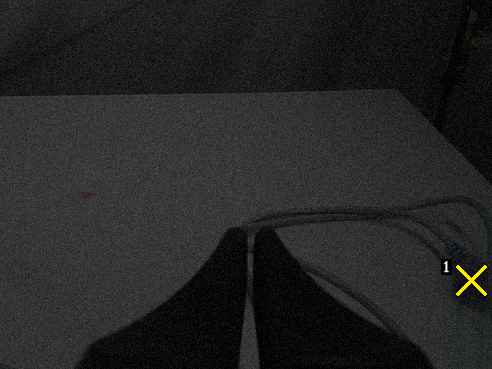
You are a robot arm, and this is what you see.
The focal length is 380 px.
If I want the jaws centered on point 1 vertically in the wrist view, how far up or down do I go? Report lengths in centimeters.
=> down by 12.0 cm
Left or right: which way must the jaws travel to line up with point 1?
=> right
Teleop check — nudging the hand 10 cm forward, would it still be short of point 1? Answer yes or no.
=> yes
